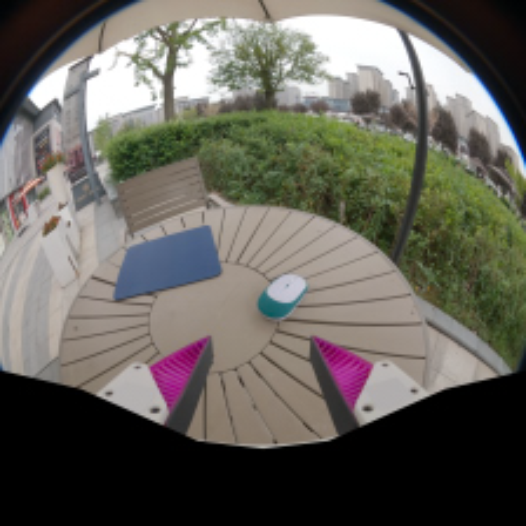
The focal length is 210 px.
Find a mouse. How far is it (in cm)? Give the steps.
Pixel: (282, 294)
Opposite edges: (270, 287), (294, 306)
Size in the image = √((294 − 270)² + (306 − 287)²) = 31 px
Real size ≈ 5.1 cm
Depth = focal length × real size ÷ size in the image = 210 × 5.1 ÷ 31 = 34.5 cm
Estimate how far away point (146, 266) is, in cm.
43.0
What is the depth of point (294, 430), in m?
0.187
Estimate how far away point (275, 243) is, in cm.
48.3
